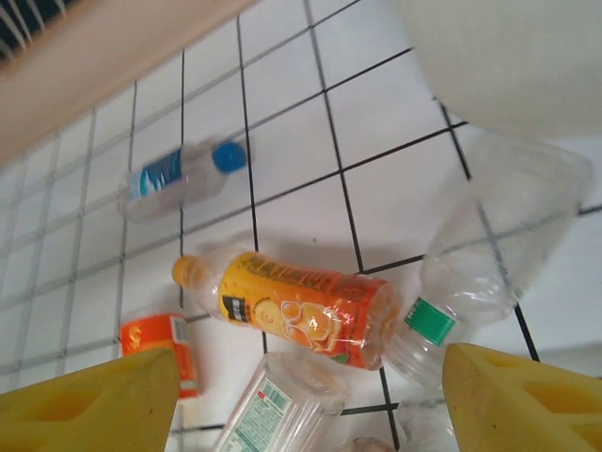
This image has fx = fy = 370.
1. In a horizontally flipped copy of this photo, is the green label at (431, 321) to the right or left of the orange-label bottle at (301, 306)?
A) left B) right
A
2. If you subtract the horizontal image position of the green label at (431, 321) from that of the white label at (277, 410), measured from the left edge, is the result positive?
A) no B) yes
A
